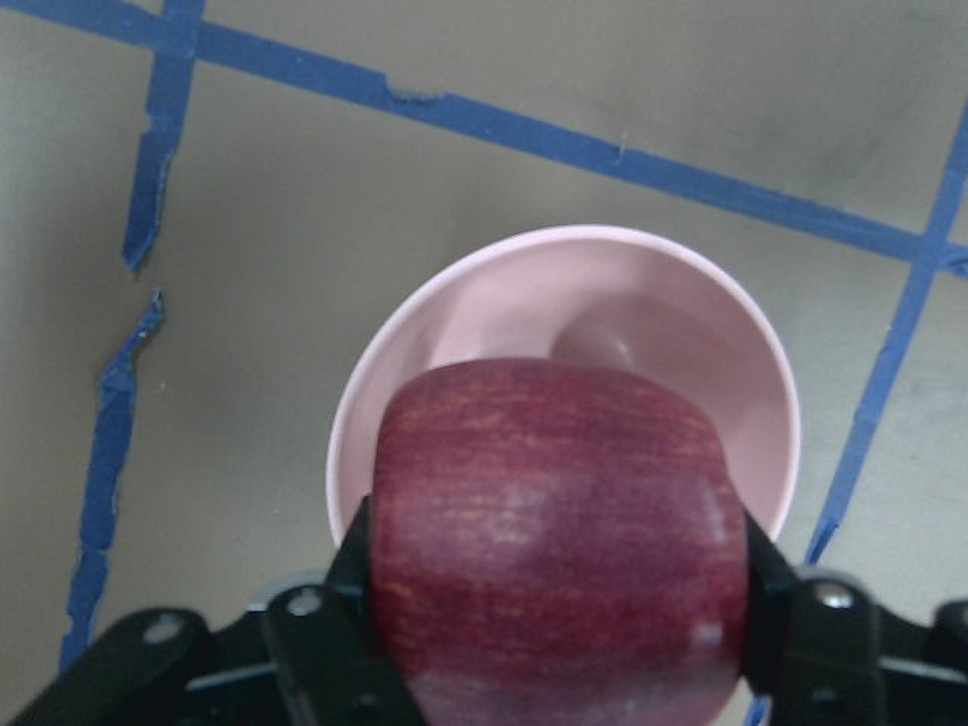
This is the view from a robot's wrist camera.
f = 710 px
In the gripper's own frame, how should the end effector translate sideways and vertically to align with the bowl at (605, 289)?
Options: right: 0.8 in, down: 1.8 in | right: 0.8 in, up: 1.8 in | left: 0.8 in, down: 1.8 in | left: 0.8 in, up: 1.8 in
right: 0.8 in, up: 1.8 in
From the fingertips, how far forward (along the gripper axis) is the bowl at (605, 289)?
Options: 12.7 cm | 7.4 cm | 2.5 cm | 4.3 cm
7.4 cm
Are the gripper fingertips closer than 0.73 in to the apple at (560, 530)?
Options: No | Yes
No
